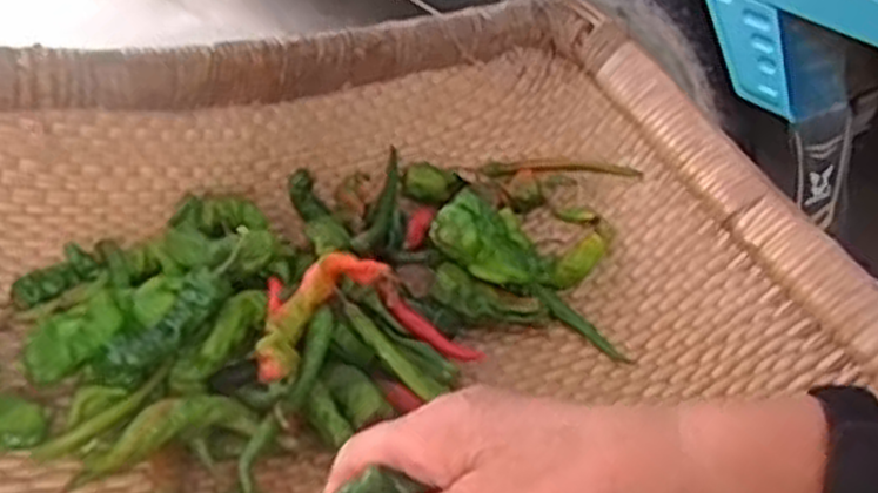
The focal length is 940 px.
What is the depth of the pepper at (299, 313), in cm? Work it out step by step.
Endpoints: (258, 379), (377, 260)
Real size: about 9.3 cm
Size in pixels = sqrt((377 - 258)^2 + (379 - 260)^2) = 168 px
Depth = focal length * real size / size in pixels = 940 * 9.3 / 168 = 52.0 cm
